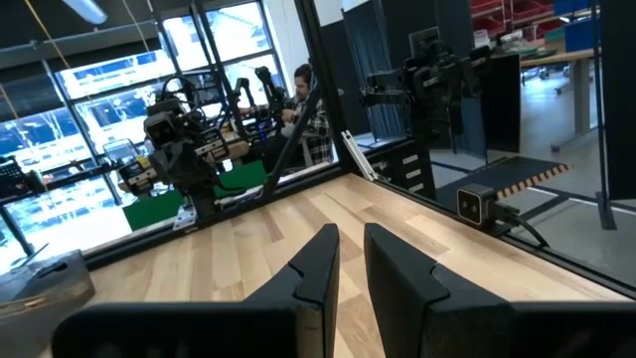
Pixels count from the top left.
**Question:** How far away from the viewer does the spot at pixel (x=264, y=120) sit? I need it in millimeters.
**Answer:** 2411 millimeters

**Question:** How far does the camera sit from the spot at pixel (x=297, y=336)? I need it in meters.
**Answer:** 0.036 meters

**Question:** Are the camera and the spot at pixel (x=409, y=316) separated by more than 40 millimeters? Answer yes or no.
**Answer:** yes

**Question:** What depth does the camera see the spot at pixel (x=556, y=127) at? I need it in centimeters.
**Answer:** 302.8 centimeters

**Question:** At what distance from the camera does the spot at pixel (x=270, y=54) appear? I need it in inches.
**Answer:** 169.9 inches

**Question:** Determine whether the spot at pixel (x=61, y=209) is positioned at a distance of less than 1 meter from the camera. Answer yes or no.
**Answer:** no

